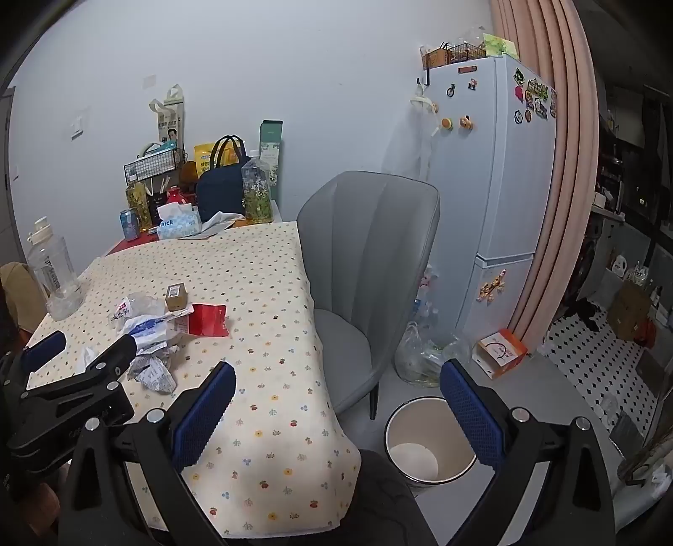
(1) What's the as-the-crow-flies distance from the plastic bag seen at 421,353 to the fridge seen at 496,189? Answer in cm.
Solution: 73.5 centimeters.
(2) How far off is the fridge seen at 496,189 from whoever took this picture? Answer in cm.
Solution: 76.9 centimeters.
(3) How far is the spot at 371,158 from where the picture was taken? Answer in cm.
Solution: 113.4 centimeters.
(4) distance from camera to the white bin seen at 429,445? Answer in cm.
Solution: 65.6 centimeters.
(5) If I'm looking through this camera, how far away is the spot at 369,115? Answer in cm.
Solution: 101.3 centimeters.
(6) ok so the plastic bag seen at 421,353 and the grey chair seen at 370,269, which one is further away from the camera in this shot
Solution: The plastic bag.
